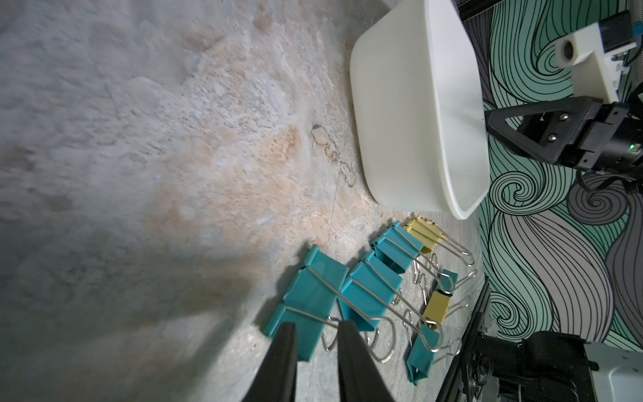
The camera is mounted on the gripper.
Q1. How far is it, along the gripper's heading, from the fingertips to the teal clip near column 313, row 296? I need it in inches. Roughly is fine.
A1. around 1in

